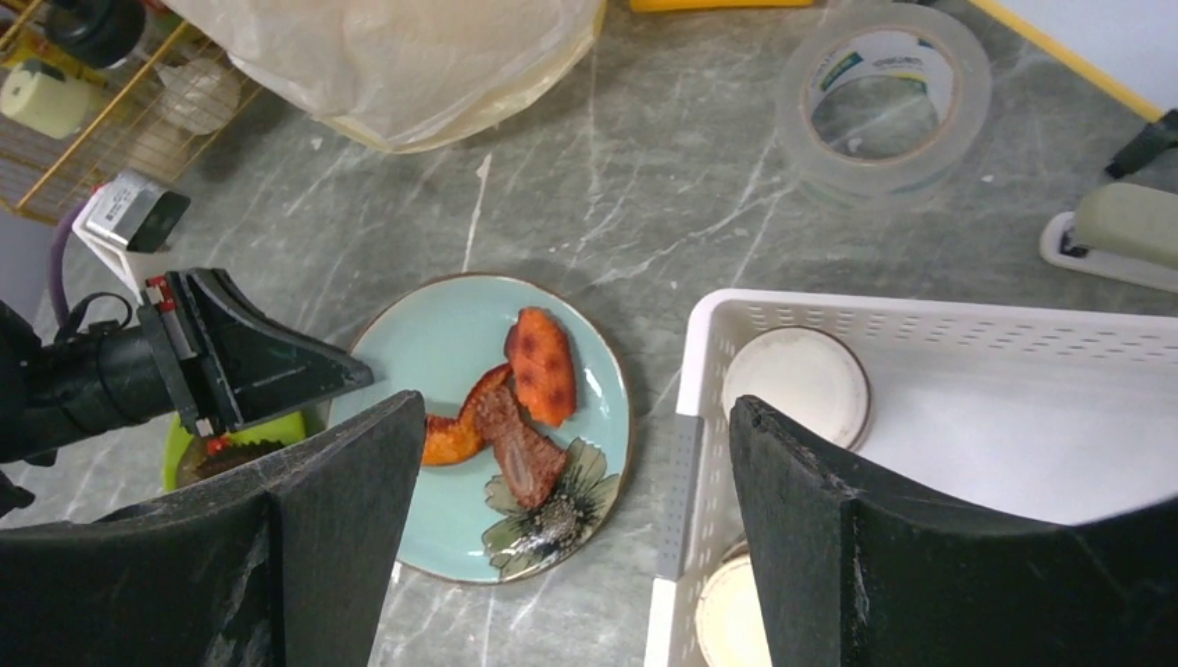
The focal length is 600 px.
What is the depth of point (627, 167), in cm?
42.3
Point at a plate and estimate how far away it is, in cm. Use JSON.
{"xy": [477, 541], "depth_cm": 39.6}
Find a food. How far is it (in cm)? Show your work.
Pixel: (538, 353)
Edges: (526, 309), (557, 426)
Size in pixels = √((557 - 526)² + (426 - 309)²) = 121 px
True size ≈ 7.6 cm
Distance from the camera = focal length × true size / size in pixels = 600 × 7.6 / 121 = 37.7 cm
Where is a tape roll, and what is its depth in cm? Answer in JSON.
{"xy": [889, 40], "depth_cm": 33.9}
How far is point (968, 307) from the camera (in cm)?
26.2
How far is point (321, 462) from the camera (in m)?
0.10
